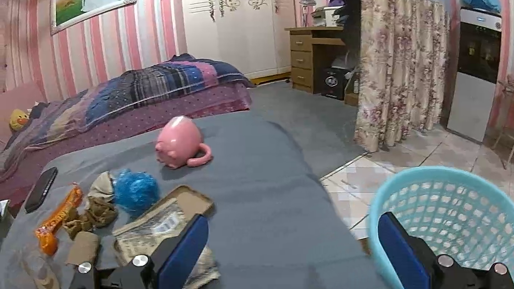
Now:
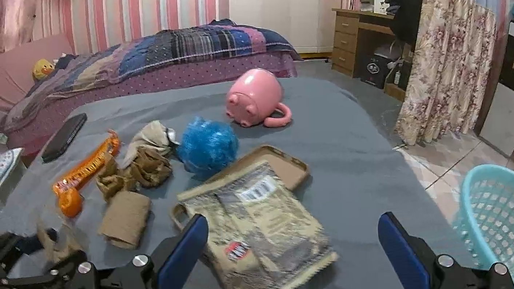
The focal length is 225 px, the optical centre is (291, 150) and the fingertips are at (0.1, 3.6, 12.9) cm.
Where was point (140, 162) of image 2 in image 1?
[92, 208]
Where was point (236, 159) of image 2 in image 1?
[159, 199]
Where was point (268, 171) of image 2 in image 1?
[175, 208]
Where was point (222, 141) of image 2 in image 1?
[140, 187]
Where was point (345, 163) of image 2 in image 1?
[247, 193]
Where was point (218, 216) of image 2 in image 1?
[139, 245]
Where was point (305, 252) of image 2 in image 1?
[193, 271]
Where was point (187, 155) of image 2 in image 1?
[118, 201]
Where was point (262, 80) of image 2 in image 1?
[179, 127]
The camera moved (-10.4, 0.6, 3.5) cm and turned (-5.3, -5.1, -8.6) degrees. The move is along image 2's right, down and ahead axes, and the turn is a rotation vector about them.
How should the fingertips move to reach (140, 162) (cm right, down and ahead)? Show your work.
In image 1: (92, 208)
Lens distortion: too large to triangulate
Depth ≈ 21.4 cm
Right of the camera ≈ -17.2 cm
Down from the camera ≈ 1.4 cm
Offset = (right, down, depth) - fingertips = (-17.2, 1.4, 21.4) - (0.1, 3.6, 12.9) = (-17.3, -2.2, 8.5) cm
Between the fingers? no
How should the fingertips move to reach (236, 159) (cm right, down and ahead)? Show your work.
In image 1: (159, 199)
Lens distortion: too large to triangulate
Depth ≈ 25.5 cm
Right of the camera ≈ -6.4 cm
Down from the camera ≈ 1.0 cm
Offset = (right, down, depth) - fingertips = (-6.4, 1.0, 25.5) - (0.1, 3.6, 12.9) = (-6.5, -2.6, 12.6) cm
Between the fingers? no
